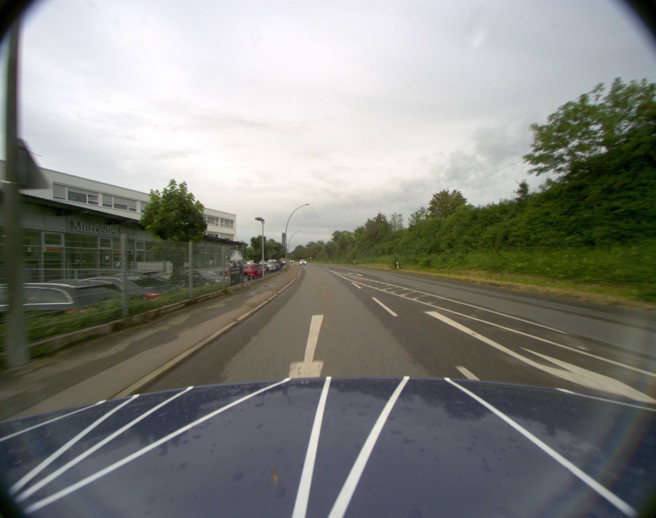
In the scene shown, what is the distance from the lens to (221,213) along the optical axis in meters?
44.0

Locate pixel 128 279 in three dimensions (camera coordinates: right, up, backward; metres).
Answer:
(-4.64, -0.42, -5.33)

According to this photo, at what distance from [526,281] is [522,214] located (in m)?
6.57

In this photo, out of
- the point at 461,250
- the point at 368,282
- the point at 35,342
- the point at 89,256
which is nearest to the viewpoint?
the point at 35,342

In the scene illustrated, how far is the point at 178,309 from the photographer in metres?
6.96

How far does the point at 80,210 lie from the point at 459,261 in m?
26.0

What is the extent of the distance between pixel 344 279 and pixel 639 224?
14.5m

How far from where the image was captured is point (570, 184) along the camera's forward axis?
37.2 ft

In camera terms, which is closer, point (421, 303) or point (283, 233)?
point (421, 303)

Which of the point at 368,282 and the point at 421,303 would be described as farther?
the point at 368,282

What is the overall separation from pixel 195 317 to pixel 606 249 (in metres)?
15.8

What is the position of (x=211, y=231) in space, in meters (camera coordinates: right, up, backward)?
(-21.45, 5.44, -41.92)

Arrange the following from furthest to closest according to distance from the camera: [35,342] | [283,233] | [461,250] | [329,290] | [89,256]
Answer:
[283,233], [461,250], [329,290], [89,256], [35,342]

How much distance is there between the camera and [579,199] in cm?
1084

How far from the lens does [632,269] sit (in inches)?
309

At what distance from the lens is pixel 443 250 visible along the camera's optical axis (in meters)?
21.6

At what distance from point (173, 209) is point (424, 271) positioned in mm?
19511

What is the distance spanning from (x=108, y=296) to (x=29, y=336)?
4.17 feet

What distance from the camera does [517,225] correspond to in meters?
14.4

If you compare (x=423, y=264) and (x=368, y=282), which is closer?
(x=368, y=282)

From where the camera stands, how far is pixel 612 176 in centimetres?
1043

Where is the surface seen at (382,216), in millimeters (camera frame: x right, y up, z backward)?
(10654, 9039, -46290)

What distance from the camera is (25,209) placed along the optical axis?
12.7 meters
